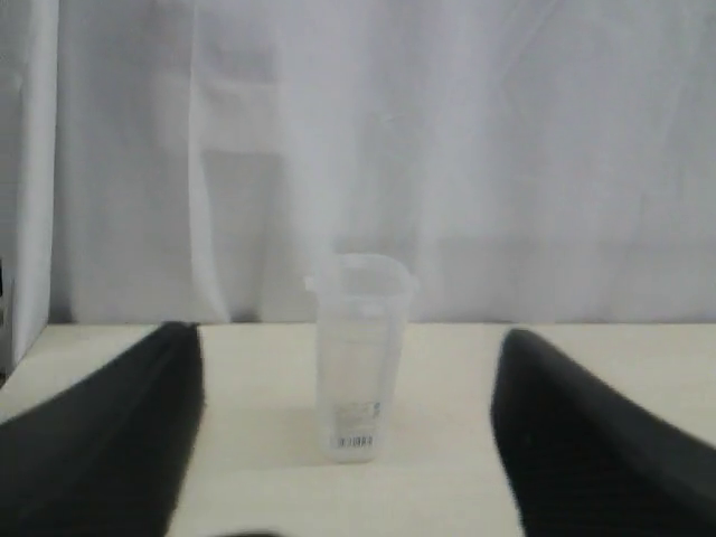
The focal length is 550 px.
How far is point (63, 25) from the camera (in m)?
0.49
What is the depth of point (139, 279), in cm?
61.1
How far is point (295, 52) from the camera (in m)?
0.53
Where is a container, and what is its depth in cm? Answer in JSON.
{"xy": [349, 301], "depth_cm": 40.1}
